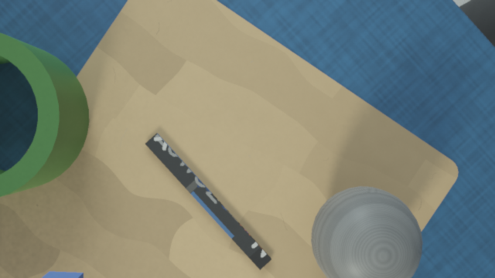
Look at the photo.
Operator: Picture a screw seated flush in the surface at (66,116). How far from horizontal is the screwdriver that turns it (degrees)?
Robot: 0
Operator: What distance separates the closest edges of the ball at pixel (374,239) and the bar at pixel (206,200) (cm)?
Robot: 3.4
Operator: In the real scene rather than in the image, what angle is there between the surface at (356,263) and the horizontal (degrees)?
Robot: 24
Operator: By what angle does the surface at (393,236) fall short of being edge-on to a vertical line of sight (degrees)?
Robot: 67
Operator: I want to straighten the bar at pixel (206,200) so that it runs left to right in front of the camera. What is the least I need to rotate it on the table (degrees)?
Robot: 48
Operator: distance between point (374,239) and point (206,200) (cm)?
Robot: 11.6
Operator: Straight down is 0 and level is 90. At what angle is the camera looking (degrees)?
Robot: 2
